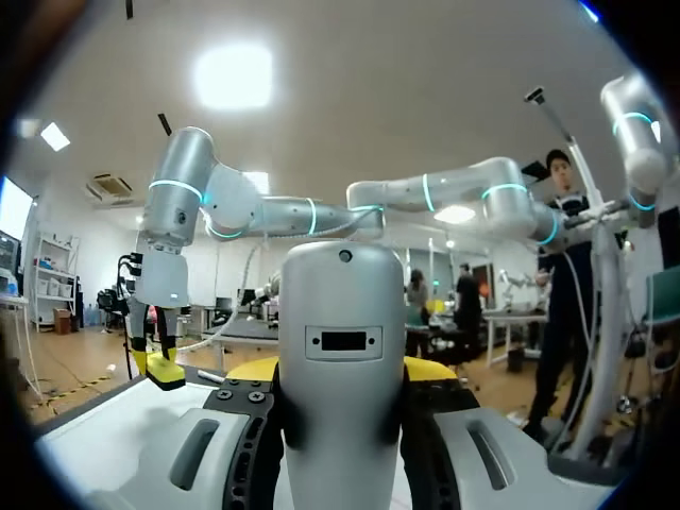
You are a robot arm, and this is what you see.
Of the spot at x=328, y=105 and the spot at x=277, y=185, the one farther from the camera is the spot at x=277, y=185.
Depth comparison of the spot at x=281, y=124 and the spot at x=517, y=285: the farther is the spot at x=517, y=285.
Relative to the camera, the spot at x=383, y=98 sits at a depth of 1.59 meters.
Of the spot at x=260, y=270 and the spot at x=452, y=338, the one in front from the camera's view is the spot at x=452, y=338.
